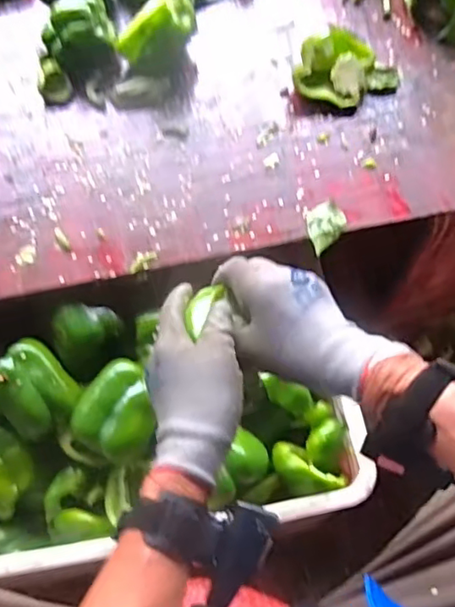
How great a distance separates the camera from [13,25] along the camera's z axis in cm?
76.0

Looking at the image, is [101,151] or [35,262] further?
[101,151]

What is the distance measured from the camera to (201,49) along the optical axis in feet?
2.481

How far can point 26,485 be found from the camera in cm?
60.3

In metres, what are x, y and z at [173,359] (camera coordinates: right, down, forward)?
(-0.038, 0.042, 0.422)

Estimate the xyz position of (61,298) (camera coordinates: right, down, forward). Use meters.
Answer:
(-0.170, -0.002, 0.614)

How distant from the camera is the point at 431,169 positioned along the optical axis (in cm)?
66.6

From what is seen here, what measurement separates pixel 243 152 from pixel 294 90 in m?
0.104

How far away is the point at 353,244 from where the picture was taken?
97.1 centimetres

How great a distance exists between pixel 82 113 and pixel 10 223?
6.30 inches

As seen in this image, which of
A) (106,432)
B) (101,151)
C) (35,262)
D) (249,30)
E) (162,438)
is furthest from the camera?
(249,30)

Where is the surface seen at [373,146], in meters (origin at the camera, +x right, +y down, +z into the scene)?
(0.158, -0.164, 0.677)

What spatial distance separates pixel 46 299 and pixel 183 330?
9.10 inches

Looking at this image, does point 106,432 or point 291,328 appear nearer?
point 291,328

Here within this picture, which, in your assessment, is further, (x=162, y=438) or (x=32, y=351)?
(x=32, y=351)

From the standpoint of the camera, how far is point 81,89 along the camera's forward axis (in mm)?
703

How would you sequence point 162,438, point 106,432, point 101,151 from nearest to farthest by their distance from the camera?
point 162,438 < point 106,432 < point 101,151

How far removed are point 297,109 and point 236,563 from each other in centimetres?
50.9

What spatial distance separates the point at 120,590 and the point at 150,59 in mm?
552

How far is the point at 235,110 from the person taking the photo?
697mm

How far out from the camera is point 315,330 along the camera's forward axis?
0.432m

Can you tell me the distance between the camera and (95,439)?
0.555 m

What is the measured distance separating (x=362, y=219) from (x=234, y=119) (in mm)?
183
